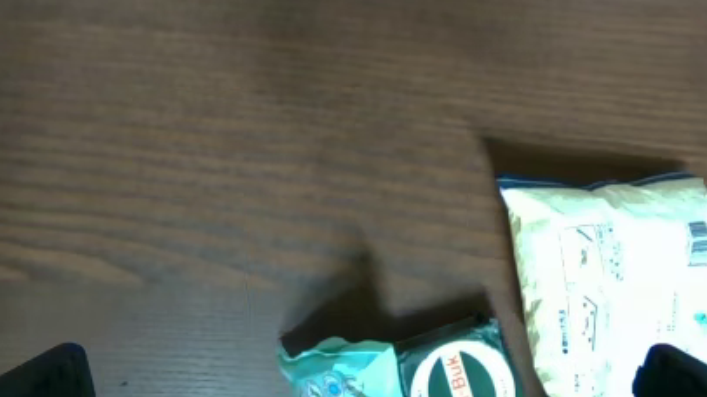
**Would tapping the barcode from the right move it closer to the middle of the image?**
Yes

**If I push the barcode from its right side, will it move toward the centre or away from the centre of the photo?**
Toward the centre

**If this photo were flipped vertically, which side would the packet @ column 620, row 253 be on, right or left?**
Right

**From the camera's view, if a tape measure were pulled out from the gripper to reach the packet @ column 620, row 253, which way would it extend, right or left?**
Right

